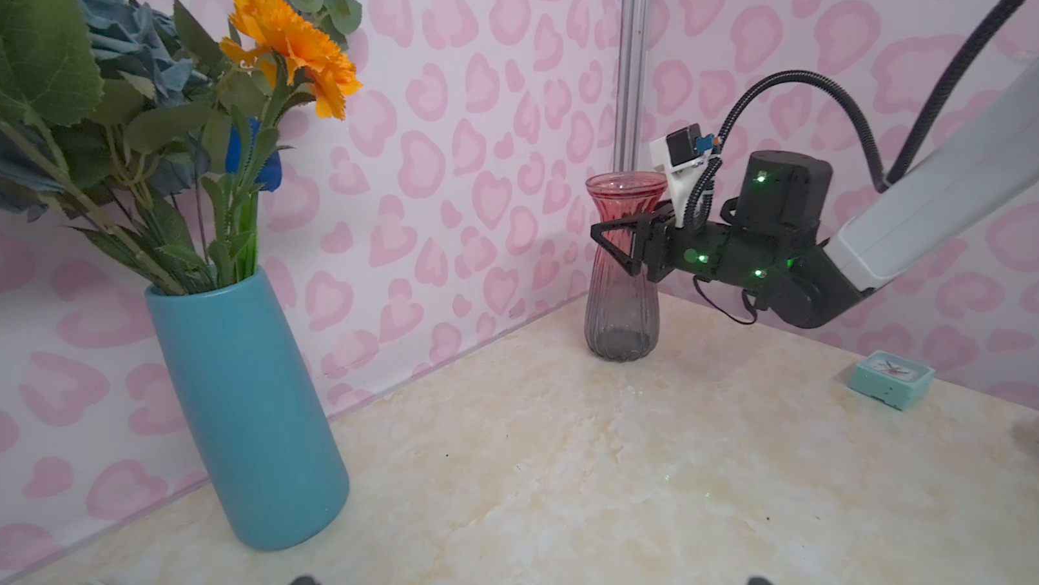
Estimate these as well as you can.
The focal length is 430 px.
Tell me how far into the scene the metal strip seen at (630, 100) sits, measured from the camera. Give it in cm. 73.4
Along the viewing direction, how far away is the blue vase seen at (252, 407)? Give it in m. 0.315
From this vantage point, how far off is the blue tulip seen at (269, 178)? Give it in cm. 30.5
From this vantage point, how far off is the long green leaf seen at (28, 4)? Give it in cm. 17.7
